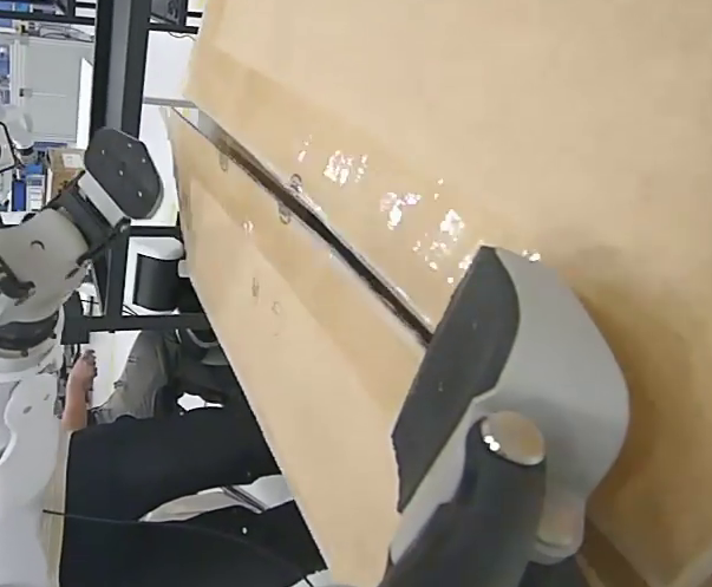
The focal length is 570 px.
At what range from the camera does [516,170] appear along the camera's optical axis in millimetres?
118

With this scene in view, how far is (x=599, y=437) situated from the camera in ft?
0.29

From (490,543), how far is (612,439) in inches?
1.00

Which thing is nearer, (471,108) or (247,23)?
(471,108)

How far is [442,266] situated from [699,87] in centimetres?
6.0

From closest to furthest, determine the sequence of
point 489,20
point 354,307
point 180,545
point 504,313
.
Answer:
1. point 504,313
2. point 489,20
3. point 354,307
4. point 180,545

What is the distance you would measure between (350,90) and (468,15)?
0.05 m

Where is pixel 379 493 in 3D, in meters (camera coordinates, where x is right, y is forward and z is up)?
(0.005, 0.171, -0.056)

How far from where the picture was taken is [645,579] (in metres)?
0.10

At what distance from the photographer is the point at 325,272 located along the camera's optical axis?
0.600ft

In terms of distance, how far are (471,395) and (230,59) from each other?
8.14 inches

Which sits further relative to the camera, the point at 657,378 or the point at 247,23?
the point at 247,23

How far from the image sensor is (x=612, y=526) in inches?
4.11

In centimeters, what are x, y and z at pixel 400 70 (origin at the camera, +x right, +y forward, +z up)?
(1.2, 14.7, 5.5)

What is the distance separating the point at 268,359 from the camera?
228 mm

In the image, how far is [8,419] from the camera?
40.1 centimetres

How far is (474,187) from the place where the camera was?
12.7cm
